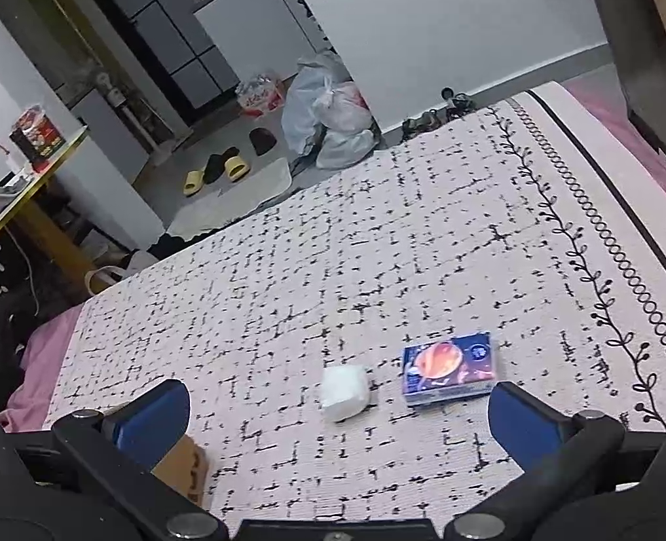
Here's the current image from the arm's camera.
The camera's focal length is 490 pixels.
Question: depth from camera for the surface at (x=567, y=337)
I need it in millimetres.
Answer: 330 mm.

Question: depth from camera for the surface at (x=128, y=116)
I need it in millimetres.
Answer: 2994 mm.

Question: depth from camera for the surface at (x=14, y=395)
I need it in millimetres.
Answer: 788 mm.

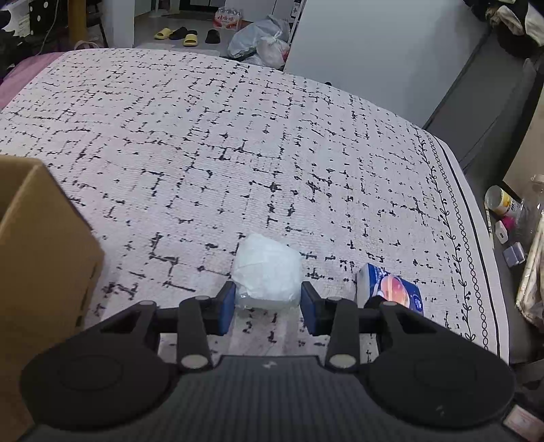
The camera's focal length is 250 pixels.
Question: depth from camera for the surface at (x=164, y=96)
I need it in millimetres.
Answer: 292 mm.

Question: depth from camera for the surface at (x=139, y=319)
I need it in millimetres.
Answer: 78 mm.

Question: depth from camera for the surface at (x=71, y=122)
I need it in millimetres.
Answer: 236 mm.

